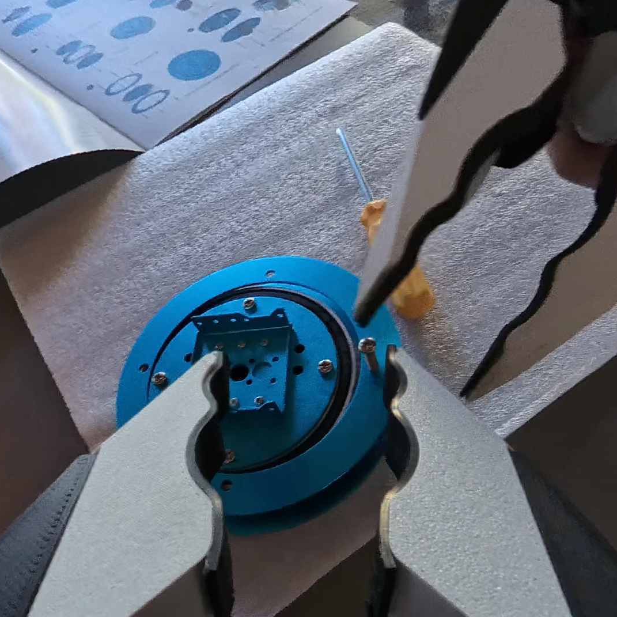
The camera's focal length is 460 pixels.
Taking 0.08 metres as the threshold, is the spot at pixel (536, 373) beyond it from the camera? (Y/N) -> Y
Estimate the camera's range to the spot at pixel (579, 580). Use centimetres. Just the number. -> 6.1
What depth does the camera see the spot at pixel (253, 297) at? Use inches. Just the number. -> 8.4
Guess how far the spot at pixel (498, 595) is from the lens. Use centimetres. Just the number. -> 5.9
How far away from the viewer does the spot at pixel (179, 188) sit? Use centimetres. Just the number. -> 30.0
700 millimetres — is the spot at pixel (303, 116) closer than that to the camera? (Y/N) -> Y
